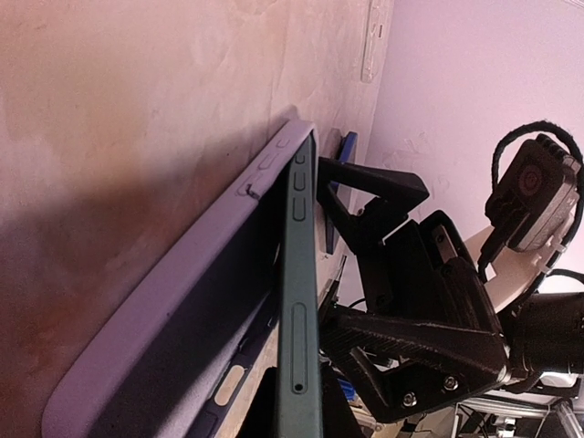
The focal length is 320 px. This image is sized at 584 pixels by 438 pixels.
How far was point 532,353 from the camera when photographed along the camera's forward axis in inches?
5.94

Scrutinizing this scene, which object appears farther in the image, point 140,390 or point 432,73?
point 432,73

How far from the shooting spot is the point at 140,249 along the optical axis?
0.066 meters

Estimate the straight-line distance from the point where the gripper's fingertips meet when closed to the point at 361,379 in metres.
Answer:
0.038

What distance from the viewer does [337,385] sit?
0.079 metres

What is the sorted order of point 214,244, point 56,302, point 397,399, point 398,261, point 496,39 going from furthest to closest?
point 496,39 → point 398,261 → point 397,399 → point 214,244 → point 56,302

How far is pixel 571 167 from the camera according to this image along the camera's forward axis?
0.336ft

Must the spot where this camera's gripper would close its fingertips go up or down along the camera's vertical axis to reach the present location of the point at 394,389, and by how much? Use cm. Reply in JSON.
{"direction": "down", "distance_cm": 2.5}

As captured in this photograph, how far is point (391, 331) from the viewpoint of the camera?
0.338ft

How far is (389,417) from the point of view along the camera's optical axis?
0.125 m

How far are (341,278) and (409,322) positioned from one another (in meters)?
0.616

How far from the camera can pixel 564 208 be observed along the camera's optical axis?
0.110 metres

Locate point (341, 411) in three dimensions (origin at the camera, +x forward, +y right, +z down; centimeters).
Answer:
(6.7, 1.2, 4.6)

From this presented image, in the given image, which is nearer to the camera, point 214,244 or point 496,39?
point 214,244

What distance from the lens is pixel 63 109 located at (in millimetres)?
38

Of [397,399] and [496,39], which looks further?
[496,39]

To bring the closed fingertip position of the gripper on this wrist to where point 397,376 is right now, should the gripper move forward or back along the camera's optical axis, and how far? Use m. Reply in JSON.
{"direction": "forward", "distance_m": 0.034}

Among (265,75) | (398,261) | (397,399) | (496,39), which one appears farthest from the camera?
(496,39)

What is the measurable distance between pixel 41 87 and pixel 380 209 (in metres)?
0.193

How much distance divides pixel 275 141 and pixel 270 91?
18 mm

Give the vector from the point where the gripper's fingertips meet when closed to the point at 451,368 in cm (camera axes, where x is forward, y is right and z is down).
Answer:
(1.0, 5.9, 0.6)

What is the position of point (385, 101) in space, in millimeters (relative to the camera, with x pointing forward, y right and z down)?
(610, 188, -240)

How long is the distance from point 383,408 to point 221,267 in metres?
0.104

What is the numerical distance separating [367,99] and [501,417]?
2.811 feet

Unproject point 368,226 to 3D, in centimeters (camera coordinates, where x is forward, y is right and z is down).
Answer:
(20.9, 4.9, 0.5)

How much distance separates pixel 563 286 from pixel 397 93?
57.5 centimetres

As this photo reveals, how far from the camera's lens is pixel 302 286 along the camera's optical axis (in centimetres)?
7.6
